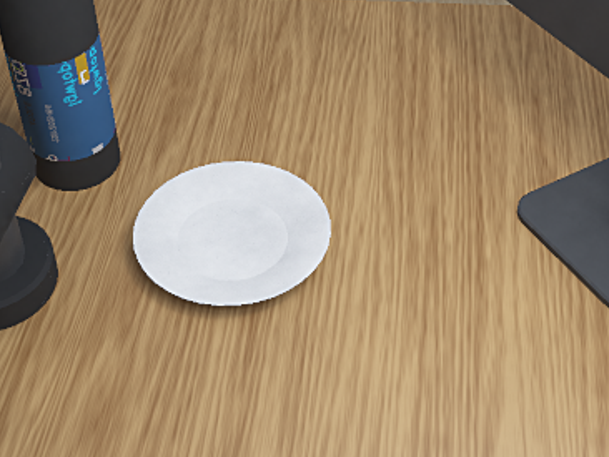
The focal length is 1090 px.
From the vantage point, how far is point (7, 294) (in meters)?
0.911

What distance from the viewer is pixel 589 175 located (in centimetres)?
103.6

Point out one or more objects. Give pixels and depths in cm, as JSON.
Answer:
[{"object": "plate", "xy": [232, 233], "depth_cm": 99.9}, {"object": "bottle", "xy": [52, 42], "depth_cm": 91.9}]

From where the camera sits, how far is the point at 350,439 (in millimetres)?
853

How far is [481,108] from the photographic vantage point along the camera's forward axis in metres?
1.120

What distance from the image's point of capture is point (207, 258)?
97.8 centimetres

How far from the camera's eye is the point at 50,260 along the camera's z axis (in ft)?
3.088

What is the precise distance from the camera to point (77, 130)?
99.5 cm

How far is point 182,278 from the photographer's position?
3.125 feet
